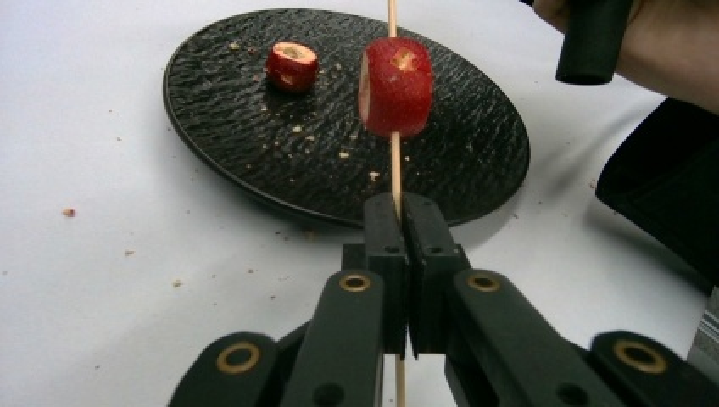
If I'm looking through this camera, how far away is the black plate at (255, 160) (inches)? Answer in a sentence.
=> I'd say 6.6in.
How far does the camera sit from point (323, 194) (inches)? Answer in a sentence.
=> I'd say 6.3in.
Tell me the distance between the camera and point (441, 34). Use inches. Answer in a sentence.
=> I'd say 14.1in.
Calculate the distance from the black plate at (255, 160) to point (441, 34). Use inches. Tell me briefly.
=> Close to 10.7in.
What's the camera's distance to point (44, 141) (inches)? Tell me briefly.
=> Looks like 6.7in.
How far is point (670, 311) from me, looking through this camera (inches)? Answer in a sentence.
=> Point (670, 311) sits about 7.2in away.
What is the depth value of point (72, 122) (inches)? Tell me briefly.
=> About 7.1in from the camera.
I'm wondering how far point (72, 122) is from point (670, 311). Use inches. Answer in a sentence.
=> It comes to 12.3in.
